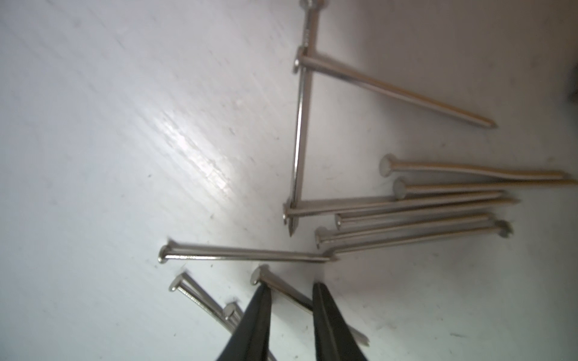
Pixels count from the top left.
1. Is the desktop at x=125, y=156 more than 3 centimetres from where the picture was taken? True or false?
True
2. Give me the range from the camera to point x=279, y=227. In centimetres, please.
7.5 centimetres
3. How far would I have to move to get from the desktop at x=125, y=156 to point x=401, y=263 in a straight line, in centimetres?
10.7 centimetres
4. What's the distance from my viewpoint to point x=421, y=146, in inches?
2.6 inches
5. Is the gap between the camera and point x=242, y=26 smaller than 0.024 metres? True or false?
False
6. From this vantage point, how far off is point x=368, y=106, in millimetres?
62 millimetres
